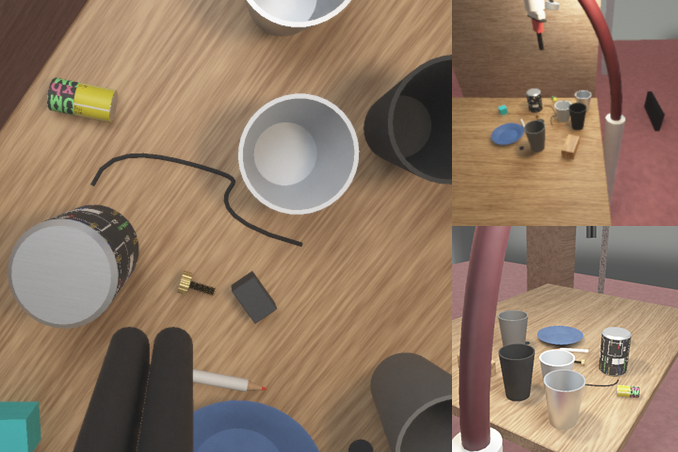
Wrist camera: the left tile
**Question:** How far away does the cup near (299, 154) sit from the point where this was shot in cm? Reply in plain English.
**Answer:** Seen from the camera, the cup near (299, 154) lies at a depth of 47.6cm.

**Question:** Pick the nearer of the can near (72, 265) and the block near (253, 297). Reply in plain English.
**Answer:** Of the can near (72, 265) and the block near (253, 297), the camera is closer to the can.

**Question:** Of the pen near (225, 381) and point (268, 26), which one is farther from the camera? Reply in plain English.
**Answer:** Looking at point (268, 26) and the pen near (225, 381), the one further back is the pen near (225, 381).

